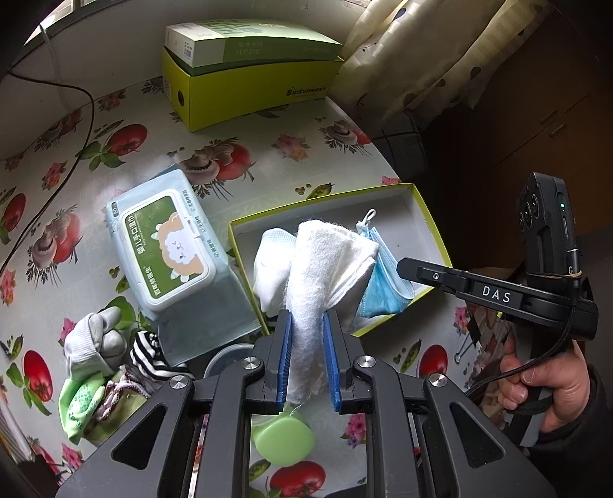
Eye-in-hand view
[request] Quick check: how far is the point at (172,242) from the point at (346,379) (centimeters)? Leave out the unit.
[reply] 16.1
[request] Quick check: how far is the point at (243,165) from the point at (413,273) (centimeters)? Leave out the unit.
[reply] 24.0
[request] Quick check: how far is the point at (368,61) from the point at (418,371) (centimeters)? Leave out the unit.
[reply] 53.3
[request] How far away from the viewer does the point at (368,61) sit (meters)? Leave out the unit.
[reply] 0.315
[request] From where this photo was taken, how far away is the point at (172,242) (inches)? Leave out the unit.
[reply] 6.5
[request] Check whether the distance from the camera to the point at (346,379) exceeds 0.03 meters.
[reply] yes
